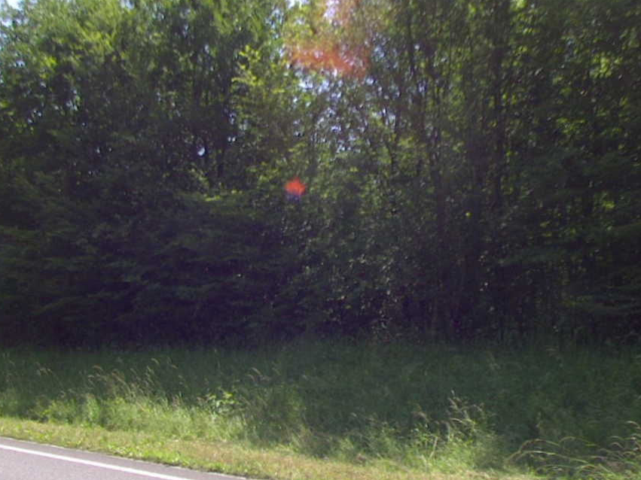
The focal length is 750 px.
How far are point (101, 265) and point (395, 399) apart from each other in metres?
12.2

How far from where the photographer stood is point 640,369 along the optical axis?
33.2 feet

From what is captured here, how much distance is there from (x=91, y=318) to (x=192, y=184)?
4759mm

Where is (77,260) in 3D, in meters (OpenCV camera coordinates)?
(-5.97, 0.48, 18.01)

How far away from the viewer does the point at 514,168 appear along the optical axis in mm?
14211

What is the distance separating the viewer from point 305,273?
1606cm

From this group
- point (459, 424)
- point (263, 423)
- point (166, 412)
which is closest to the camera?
point (459, 424)

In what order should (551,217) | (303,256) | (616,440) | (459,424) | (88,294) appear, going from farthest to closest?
(88,294) → (303,256) → (551,217) → (459,424) → (616,440)

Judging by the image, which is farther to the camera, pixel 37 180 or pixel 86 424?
pixel 37 180

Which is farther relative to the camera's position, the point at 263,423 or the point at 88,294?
the point at 88,294

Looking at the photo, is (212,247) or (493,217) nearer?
(493,217)

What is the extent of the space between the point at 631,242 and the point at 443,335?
3.67m

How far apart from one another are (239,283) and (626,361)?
26.3 feet

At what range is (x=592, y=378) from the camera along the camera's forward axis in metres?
10.5

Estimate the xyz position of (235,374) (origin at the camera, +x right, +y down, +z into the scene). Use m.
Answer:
(-1.67, 2.54, 14.36)

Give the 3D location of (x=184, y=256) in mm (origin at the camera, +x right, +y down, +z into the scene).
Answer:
(-3747, 456, 20440)

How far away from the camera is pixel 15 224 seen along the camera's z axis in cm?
2157

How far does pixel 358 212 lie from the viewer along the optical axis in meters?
15.4

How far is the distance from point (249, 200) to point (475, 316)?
16.1ft

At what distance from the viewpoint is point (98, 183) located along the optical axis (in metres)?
19.7

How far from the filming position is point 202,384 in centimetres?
1384

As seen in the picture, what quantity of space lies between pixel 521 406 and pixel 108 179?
12057 mm

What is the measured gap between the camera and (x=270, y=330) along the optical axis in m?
16.0
